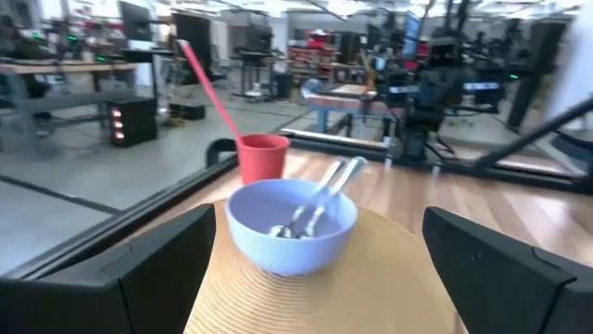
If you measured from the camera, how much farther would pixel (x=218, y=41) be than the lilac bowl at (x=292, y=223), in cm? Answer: 403
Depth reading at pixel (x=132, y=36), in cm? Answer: 383
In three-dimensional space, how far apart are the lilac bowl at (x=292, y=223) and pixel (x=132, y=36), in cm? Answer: 442
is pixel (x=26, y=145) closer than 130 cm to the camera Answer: No.
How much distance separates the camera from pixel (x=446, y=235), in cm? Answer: 9
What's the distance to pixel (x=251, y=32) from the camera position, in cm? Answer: 451
